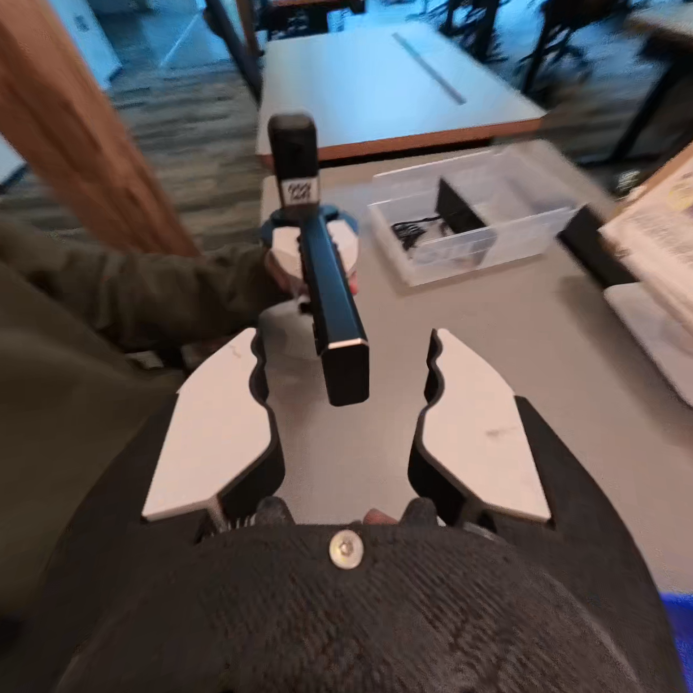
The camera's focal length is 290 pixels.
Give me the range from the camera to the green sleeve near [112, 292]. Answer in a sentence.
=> The green sleeve near [112, 292] has a depth from the camera of 0.373m.
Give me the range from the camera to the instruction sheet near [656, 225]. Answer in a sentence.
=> The instruction sheet near [656, 225] has a depth from the camera of 0.364m.
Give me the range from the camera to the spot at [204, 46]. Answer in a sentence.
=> The spot at [204, 46] has a depth from the camera of 4.221m.
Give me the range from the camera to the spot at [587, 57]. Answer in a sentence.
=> The spot at [587, 57] has a depth from the camera of 3.118m.
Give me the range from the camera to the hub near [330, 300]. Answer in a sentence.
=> The hub near [330, 300] has a depth from the camera of 0.158m.
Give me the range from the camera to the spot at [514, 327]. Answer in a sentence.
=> The spot at [514, 327] has a depth from the camera of 0.458m.
